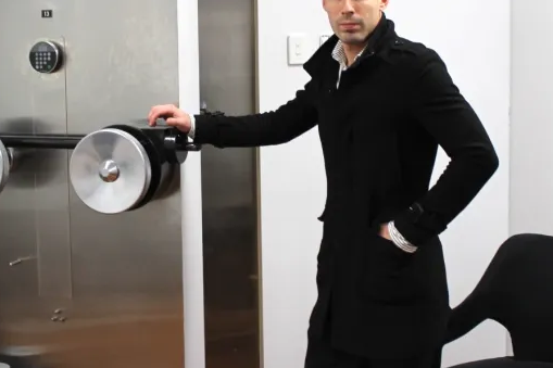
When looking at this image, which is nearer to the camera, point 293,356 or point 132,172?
point 132,172

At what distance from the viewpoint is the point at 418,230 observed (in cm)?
255

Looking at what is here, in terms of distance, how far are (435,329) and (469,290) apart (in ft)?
5.04

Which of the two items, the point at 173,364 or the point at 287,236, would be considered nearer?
the point at 173,364

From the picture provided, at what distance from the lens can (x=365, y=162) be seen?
2645mm

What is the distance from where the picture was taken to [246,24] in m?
3.82

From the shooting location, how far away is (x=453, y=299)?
417 centimetres

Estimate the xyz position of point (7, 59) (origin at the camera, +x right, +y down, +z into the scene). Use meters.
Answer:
(-0.77, -0.36, 3.18)

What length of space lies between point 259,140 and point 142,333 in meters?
0.67

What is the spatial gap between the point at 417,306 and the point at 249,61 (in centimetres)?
145

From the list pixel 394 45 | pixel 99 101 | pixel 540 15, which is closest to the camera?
pixel 394 45

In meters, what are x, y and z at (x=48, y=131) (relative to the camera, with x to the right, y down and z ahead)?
(-0.65, -0.15, 3.18)

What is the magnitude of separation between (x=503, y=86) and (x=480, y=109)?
0.12m

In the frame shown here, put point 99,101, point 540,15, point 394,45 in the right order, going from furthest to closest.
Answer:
point 540,15 > point 99,101 > point 394,45

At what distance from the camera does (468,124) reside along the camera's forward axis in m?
2.56

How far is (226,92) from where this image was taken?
383cm

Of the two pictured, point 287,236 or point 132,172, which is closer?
point 132,172

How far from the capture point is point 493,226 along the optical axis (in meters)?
4.17

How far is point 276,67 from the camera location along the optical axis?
384 centimetres

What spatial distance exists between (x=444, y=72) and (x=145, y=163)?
80 cm

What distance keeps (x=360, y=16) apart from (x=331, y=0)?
0.09 meters

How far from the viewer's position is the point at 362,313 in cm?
265

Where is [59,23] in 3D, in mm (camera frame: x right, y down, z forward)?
(-613, -453, 3125)
